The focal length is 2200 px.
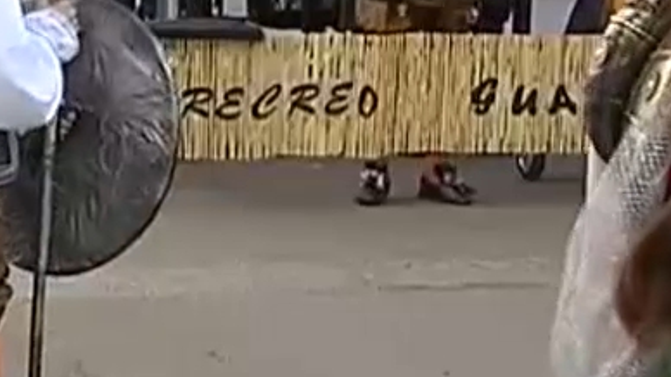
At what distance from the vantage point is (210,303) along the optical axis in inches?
271

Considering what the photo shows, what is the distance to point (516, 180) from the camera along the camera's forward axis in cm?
941

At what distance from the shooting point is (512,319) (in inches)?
269

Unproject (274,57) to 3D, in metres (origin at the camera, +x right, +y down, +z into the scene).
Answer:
(-0.23, -0.49, 8.26)

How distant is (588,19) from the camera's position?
10.5 m

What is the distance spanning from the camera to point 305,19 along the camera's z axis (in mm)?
9480

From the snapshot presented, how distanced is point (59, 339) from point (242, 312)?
0.67m

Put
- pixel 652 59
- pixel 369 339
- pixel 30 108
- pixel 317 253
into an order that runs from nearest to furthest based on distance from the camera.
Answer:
pixel 652 59, pixel 30 108, pixel 369 339, pixel 317 253

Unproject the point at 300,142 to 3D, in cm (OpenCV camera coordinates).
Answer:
(-13, -17, 835)

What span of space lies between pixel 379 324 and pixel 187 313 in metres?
0.59

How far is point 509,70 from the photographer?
8.63 m

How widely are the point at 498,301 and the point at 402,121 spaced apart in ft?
5.19

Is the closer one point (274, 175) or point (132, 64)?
point (132, 64)

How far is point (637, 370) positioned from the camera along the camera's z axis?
2321 mm

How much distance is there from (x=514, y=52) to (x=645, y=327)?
6442mm

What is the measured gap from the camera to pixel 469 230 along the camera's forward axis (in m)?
8.26

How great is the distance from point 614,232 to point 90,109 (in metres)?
1.74

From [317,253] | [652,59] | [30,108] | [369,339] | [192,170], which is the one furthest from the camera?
[192,170]

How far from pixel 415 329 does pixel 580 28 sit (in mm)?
4017

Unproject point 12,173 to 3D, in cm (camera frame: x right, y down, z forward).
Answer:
(-56, -2, 383)

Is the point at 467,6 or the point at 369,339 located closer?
the point at 369,339

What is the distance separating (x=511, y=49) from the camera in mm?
8608

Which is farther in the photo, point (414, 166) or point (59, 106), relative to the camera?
point (414, 166)
